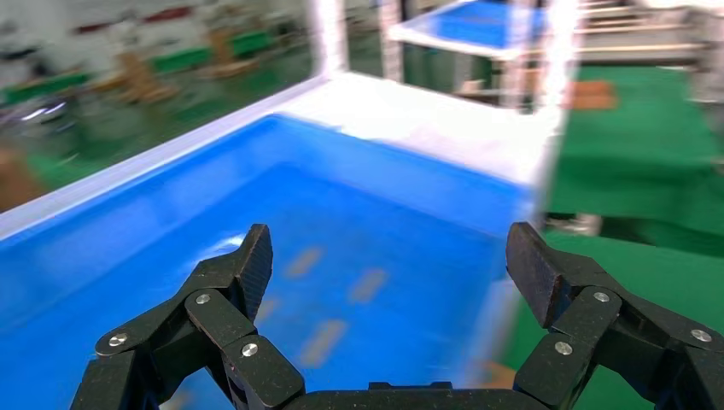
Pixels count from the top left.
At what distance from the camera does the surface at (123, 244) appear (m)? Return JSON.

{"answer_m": 0.368}

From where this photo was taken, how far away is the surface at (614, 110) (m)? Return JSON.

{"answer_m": 1.285}

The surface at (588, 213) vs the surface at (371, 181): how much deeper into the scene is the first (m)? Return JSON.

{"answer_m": 0.736}

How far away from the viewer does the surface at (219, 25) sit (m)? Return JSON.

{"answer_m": 3.420}

